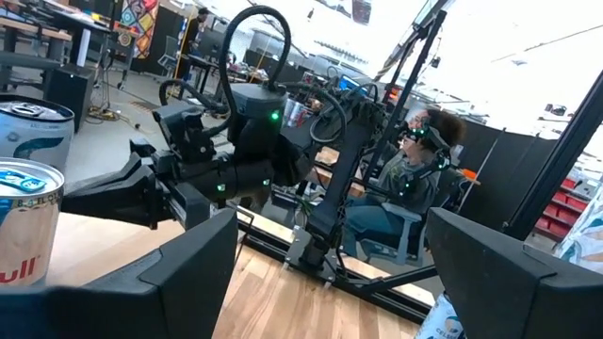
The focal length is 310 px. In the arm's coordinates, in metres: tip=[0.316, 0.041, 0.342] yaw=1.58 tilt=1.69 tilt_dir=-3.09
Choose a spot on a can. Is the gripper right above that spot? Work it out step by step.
Can: at (32, 182)
Spot straight below the gripper: below the image
Error right in the image ≈ -0.166 m
Error up in the image ≈ 0.082 m
Image right, in the arm's axes = (cos(yaw), sin(yaw)) = (cos(1.58), sin(1.58)) = (-0.009, 1.000)
Image up, in the arm's axes = (-sin(yaw), cos(yaw)) = (-1.000, -0.009)
Move = error right · image right + error up · image up = -0.166 · (-0.009, 1.000) + 0.082 · (-1.000, -0.009) = (-0.081, -0.167) m
New position = tip + move = (0.316, 0.041) + (-0.081, -0.167) = (0.235, -0.126) m
Length of the move = √((-0.081)² + (-0.167)²) = 0.186 m
Lined up (within 0.02 m)? 0.186 ≥ 0.02, so no
